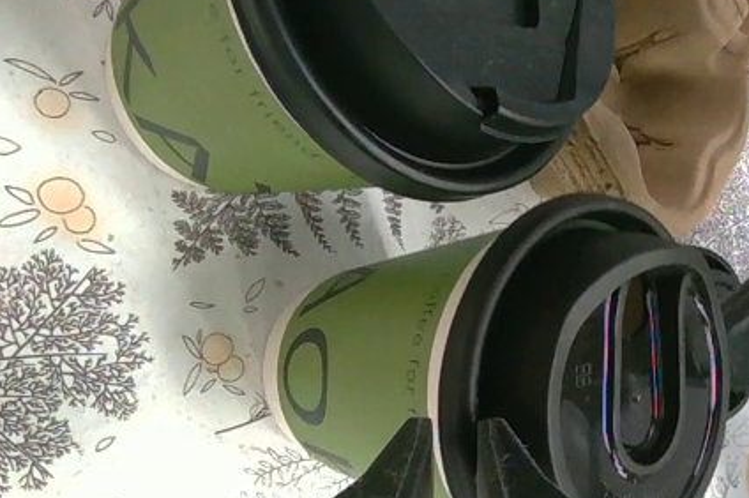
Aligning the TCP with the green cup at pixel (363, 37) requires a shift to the left.
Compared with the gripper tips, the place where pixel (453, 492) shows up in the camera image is lower.
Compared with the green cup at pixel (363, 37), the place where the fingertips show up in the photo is lower.
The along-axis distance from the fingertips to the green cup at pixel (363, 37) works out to 3.1 centimetres.
